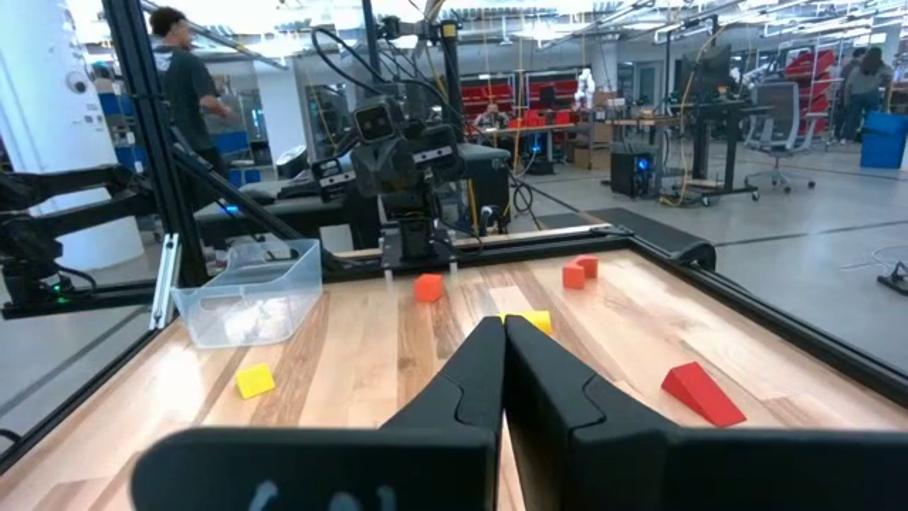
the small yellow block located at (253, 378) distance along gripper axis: 0.296 metres
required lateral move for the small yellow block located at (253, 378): left
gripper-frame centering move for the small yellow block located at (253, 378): left 0.221 metres; down 0.221 metres
